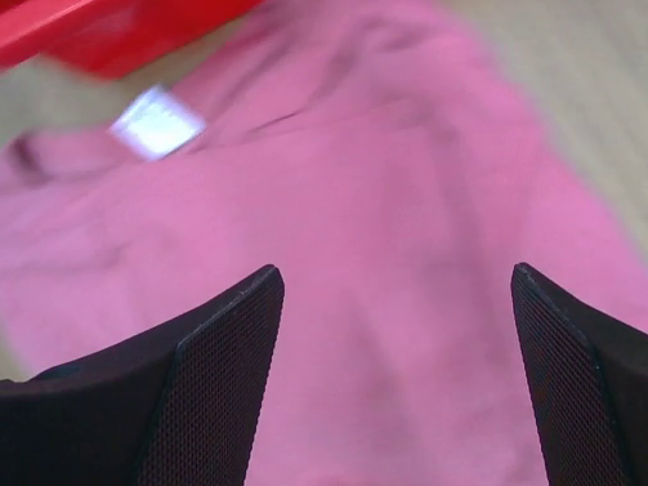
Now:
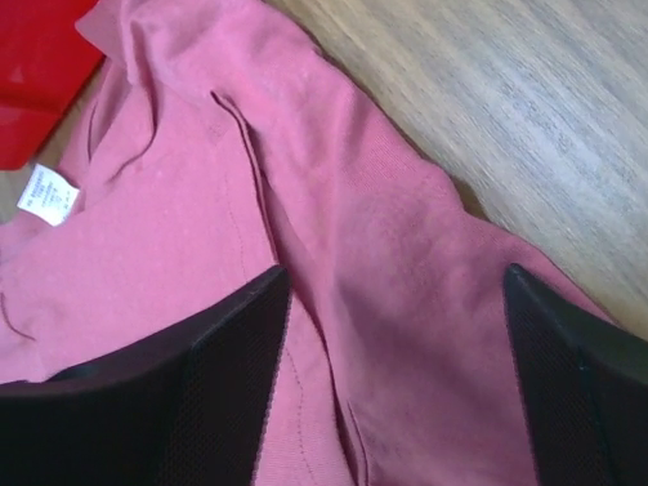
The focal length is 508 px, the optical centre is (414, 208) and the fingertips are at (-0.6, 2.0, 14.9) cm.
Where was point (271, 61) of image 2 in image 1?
[486, 86]
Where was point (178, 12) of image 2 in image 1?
[402, 20]
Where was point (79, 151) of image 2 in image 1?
[213, 89]
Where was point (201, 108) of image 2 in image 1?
[394, 97]
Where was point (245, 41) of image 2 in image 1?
[463, 62]
